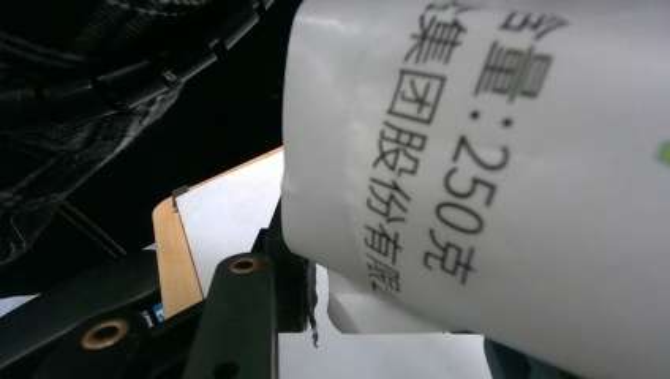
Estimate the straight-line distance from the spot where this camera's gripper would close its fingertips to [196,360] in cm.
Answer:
6.8

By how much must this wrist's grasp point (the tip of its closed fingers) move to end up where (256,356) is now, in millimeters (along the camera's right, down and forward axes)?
(-22, 19, -57)

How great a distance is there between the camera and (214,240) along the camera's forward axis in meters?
0.320

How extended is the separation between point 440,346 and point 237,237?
0.196 meters

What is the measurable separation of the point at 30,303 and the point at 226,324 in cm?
42.1

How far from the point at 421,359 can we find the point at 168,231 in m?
0.303

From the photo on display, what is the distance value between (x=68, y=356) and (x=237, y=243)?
251 mm

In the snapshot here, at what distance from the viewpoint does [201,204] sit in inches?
14.77

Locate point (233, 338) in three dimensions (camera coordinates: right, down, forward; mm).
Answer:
(-17, 26, 59)

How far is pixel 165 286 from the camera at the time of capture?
31.1 centimetres

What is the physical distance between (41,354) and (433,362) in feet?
1.142

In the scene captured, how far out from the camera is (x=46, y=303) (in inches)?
13.66

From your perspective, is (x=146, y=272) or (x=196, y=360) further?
(x=146, y=272)

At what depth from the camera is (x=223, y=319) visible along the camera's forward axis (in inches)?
2.50

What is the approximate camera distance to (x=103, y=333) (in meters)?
0.064

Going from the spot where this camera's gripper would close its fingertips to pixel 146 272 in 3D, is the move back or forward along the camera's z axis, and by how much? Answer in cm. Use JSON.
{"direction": "forward", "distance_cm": 25.5}

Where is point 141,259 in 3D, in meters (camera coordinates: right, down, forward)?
(-0.218, 0.079, 0.387)

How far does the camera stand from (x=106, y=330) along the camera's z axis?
0.064 meters

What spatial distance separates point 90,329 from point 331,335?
162 millimetres

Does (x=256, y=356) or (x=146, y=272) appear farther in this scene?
(x=146, y=272)

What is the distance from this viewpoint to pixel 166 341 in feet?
0.232

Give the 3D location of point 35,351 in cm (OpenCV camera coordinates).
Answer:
(-26.8, 14.5, 30.6)

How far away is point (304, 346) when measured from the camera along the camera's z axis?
203 millimetres
